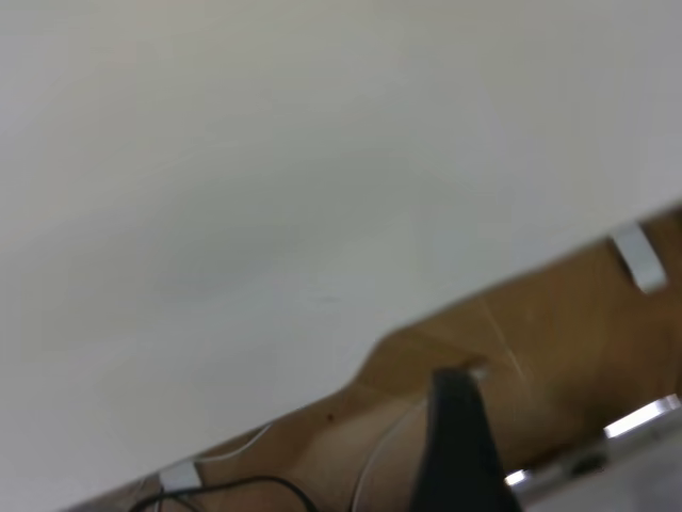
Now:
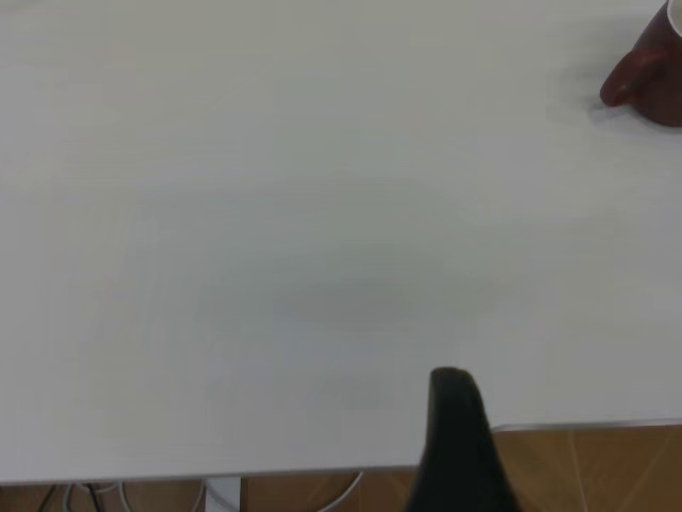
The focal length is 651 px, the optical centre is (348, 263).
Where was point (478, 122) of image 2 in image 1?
[280, 15]
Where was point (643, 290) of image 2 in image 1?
[490, 147]
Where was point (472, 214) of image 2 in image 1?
[305, 122]
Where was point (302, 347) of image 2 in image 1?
[176, 322]
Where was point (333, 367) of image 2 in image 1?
[215, 331]
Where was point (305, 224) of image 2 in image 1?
[132, 189]
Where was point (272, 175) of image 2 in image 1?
[74, 145]
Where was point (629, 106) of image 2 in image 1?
out of view
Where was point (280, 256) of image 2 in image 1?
[118, 233]
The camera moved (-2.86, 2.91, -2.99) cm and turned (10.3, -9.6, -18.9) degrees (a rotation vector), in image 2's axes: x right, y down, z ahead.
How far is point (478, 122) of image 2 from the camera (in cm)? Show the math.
Same point in image 1: (280, 15)
Lens distortion: small
Corrected for the turn = (280, 15) rotated by (-10.3, 9.6, 18.9) degrees = (450, 148)
Disparity in x = 450 − 478 = -28 px
Pixels from centre = 450 − 348 = 102 px
Depth = (focal length × move right − pixels from centre × move ahead) / disparity = (651 × (-2.86) − 102 × (-2.99)) / (-28) = (-1861.86 − (-304.98)) / (-28) = -1556.88 / (-28) = 55.6 cm
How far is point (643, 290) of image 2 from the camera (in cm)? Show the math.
Same point in image 1: (490, 147)
Lens distortion: small
Corrected for the turn = (490, 147) rotated by (-10.3, 9.6, 18.9) degrees = (619, 333)
Disparity in y = 333 − 290 = 43 px
Pixels from centre = 333 − 263 = 70 px
Depth = (focal length × move down − pixels from centre × move ahead) / disparity = (651 × 2.91 − 70 × (-2.99)) / 43 = (1894.41 − (-209.3)) / 43 = 2103.71 / 43 = 48.9 cm
